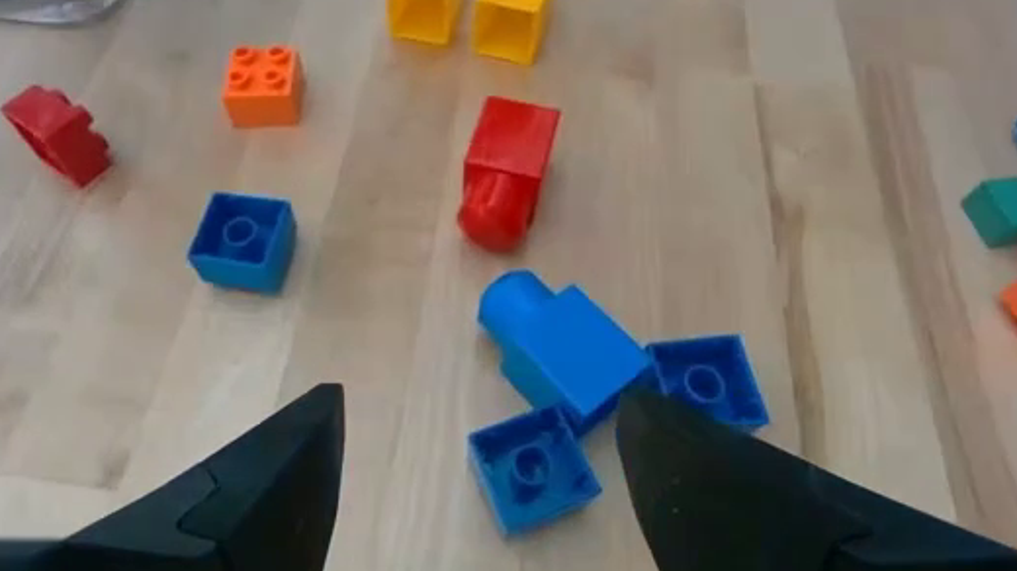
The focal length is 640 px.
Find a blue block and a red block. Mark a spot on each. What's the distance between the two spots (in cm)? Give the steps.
Blue block: at (530, 466), depth ≈ 20.1 cm
Red block: at (49, 120), depth ≈ 26.3 cm
Gap in the image plane ≈ 23.0 cm
Depth gap = 26.3 - 20.1 = 6.2 cm
Distance = sqrt(gap in the image plane^2 + depth gap^2) = sqrt(23.0^2 + 6.2^2) = 23.8 cm
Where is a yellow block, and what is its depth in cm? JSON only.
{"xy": [413, 12], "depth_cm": 31.4}
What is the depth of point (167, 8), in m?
0.344
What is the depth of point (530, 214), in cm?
26.5
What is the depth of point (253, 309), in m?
0.253
